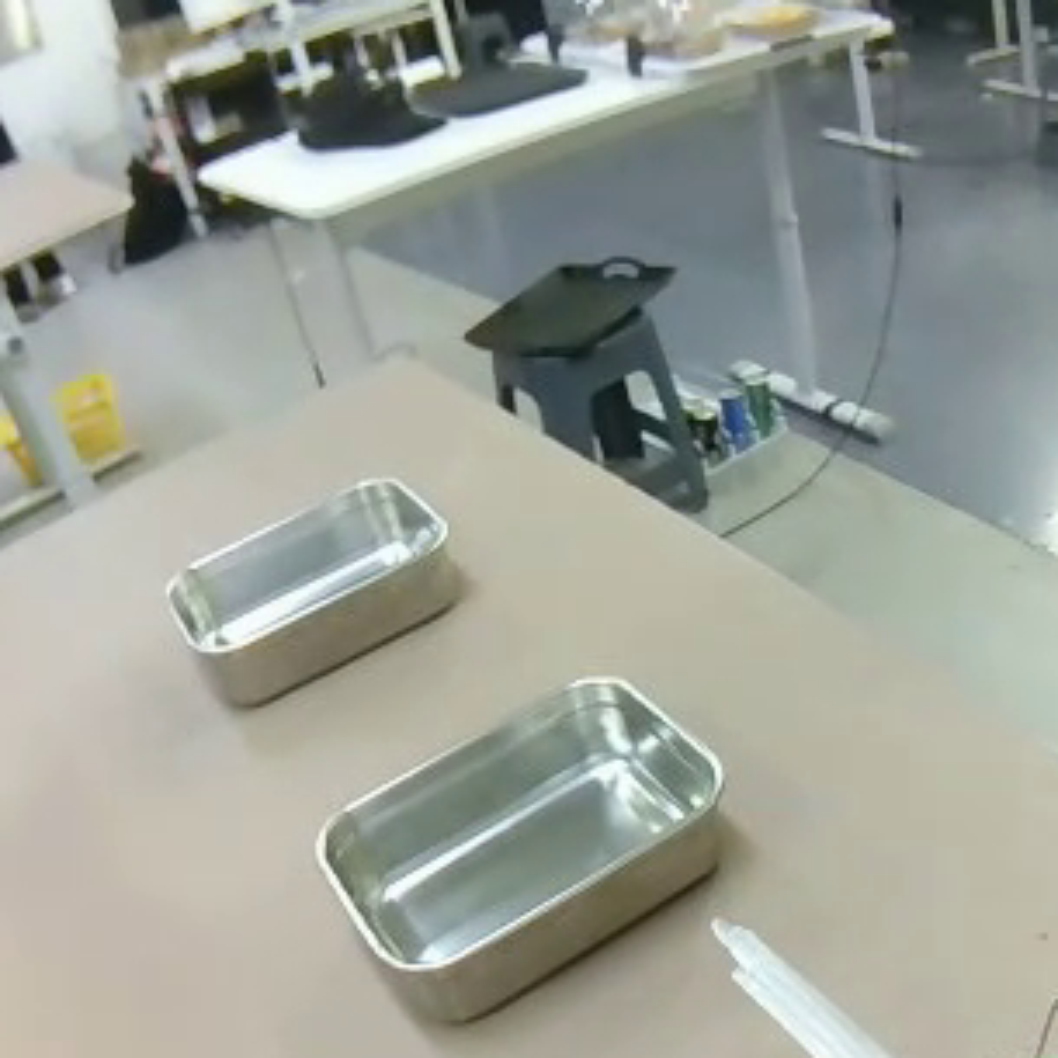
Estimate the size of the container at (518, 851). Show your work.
Actual size ≈ 19.0 cm
Opposite edges: (367, 939), (699, 745)
Size in the image = √((699 - 367)² + (939 - 745)²) = 385 px
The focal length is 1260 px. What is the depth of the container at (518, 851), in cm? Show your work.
Depth = focal length × actual size / size in the image = 1260 × 19.0 / 385 = 62.2 cm
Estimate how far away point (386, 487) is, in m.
0.881
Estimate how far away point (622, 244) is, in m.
3.780
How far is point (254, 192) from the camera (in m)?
1.894
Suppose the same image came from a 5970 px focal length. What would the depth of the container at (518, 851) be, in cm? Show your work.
Depth = focal length × actual size / size in the image = 5970 × 19.0 / 385 = 294.6 cm
